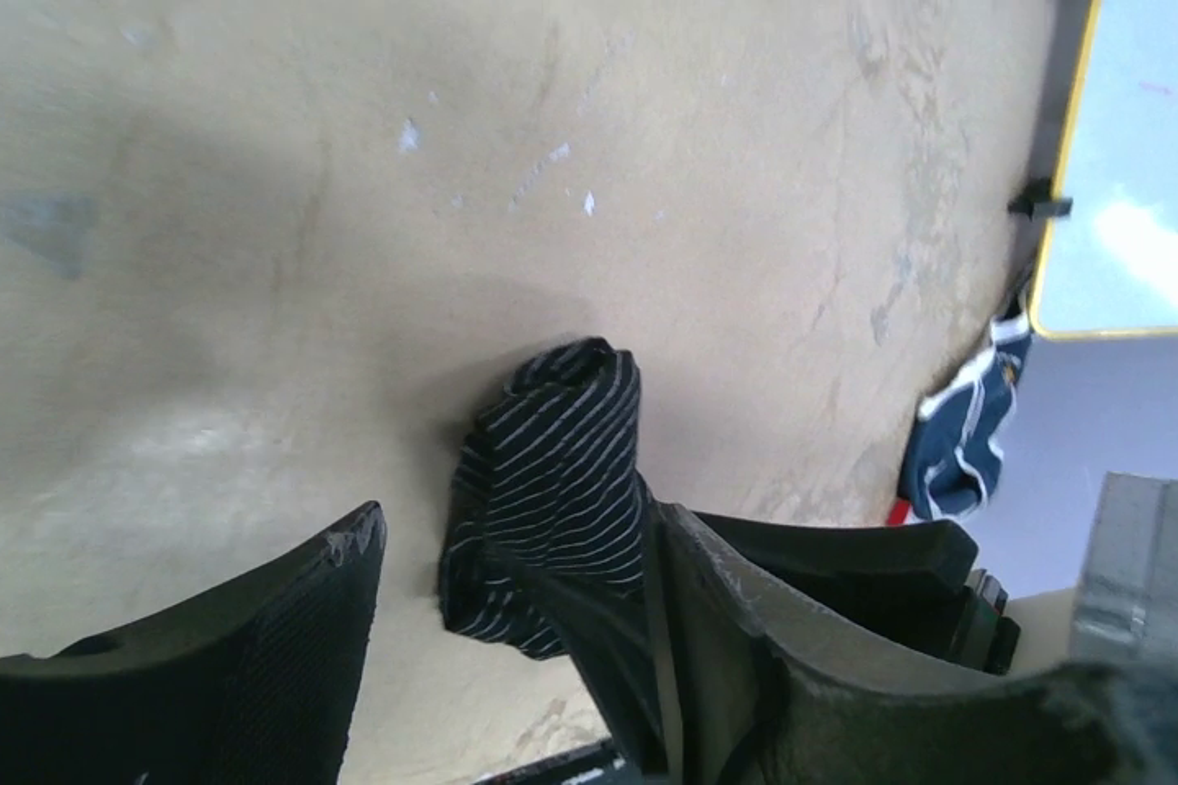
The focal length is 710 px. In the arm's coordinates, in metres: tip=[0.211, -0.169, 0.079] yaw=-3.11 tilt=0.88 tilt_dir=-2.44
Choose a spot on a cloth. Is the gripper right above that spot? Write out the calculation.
Cloth: at (552, 497)
Going straight down, the gripper lands at: (354, 424)
Offset right in the picture ≈ 0.045 m
Offset up in the picture ≈ -0.026 m
Picture right, in the arm's axes = (cos(yaw), sin(yaw)) = (cos(-3.11), sin(-3.11)) = (-1.000, -0.032)
Picture up, in the arm's axes = (-sin(yaw), cos(yaw)) = (0.032, -1.000)
Move = offset right × picture right + offset up × picture up = 0.045 × (-1.000, -0.032) + (-0.026) × (0.032, -1.000) = (-0.046, 0.025) m
New position = tip + move = (0.211, -0.169) + (-0.046, 0.025) = (0.165, -0.144) m
Length of the move = √((-0.046)² + 0.025²) = 0.052 m
Lined up (within 0.02 m)? 0.052 ≥ 0.02, so no
